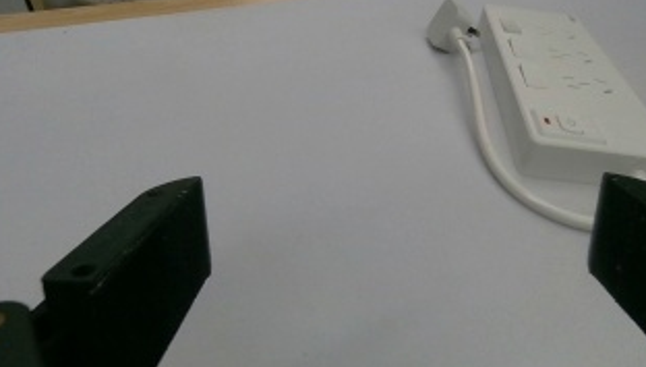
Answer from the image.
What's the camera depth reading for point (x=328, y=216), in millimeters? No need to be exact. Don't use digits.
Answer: two hundred twenty-seven millimetres
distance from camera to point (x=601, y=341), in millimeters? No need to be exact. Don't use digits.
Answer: one hundred seventy-nine millimetres
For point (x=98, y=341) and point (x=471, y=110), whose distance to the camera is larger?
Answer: point (x=471, y=110)
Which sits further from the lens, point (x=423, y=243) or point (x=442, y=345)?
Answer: point (x=423, y=243)
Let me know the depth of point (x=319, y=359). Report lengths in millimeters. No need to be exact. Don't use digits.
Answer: one hundred seventy-one millimetres
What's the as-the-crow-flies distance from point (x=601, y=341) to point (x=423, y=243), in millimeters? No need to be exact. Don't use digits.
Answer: eighty-four millimetres
